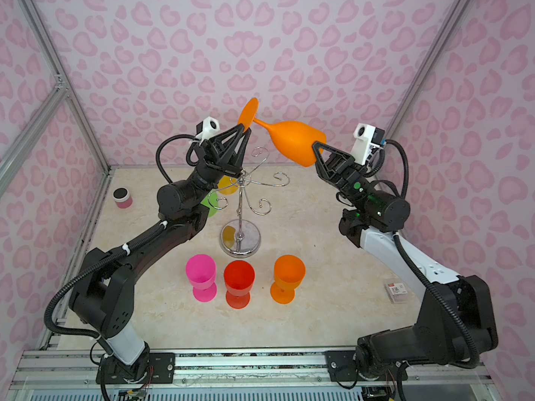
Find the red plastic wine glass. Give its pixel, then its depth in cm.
(239, 277), 78.5 cm
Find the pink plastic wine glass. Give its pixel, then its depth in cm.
(201, 270), 79.3 cm
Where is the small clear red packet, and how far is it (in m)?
(398, 292), 0.850 m
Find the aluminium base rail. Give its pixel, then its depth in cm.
(306, 373), 74.1 cm
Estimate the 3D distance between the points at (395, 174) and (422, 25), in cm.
53.4
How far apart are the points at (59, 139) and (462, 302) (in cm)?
113.0
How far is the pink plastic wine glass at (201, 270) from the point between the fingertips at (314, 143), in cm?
46.4
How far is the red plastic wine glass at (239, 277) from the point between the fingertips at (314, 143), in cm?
42.7
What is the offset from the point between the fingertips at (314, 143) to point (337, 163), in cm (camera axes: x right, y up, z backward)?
5.0, -4.0, -0.8
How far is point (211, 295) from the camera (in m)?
0.87
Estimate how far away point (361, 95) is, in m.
1.02
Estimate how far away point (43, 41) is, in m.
0.83
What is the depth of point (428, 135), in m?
0.95
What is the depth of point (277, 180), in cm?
75.2
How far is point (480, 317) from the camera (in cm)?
43.3
